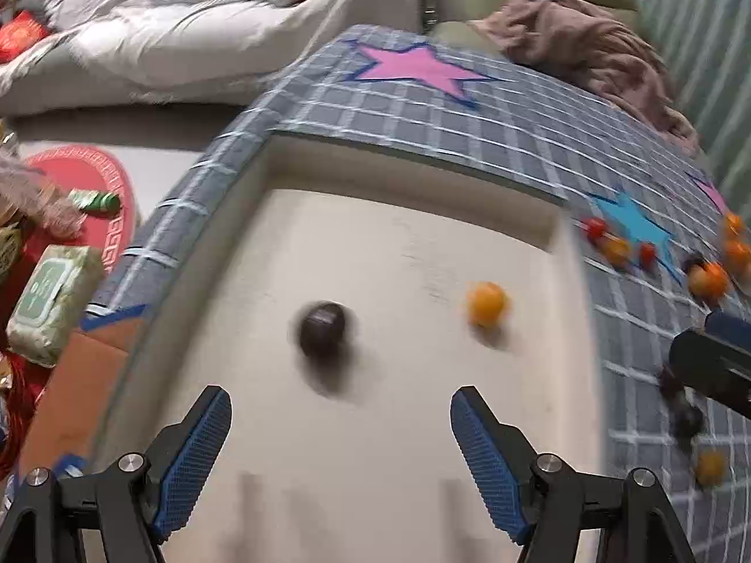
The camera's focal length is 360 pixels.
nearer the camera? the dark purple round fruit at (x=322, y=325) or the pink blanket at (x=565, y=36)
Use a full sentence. From the camera's viewpoint, the closer of the dark purple round fruit at (x=322, y=325) and the pink blanket at (x=565, y=36) is the dark purple round fruit.
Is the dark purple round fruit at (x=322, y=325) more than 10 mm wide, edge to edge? Yes
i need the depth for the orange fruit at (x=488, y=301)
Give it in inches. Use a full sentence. The z-distance from the camera to the orange fruit at (x=488, y=301) is 6.5 in.
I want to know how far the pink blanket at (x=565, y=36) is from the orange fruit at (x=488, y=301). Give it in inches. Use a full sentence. From the pink blanket at (x=565, y=36) to the orange fruit at (x=488, y=301) it is 36.8 in.
